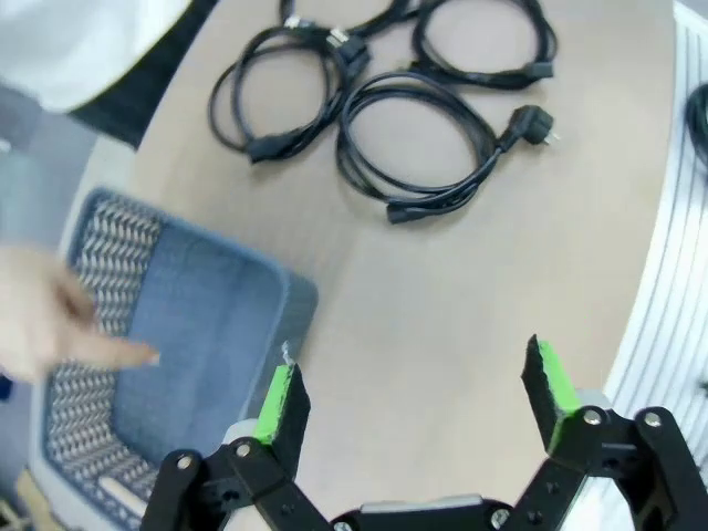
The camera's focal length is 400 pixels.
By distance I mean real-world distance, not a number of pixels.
distance the spot at (289, 469) to the spot at (283, 94) - 407 mm
depth of the spot at (289, 469) - 110 mm
viewer distance to the spot at (49, 481) - 476 mm
Euclidean distance the spot at (49, 481) to the spot at (345, 401) - 580 mm
the spot at (475, 405) ↔ the spot at (90, 69) distance - 604 mm
the spot at (345, 401) depth value - 382 mm
the spot at (283, 94) distance to camera - 417 mm
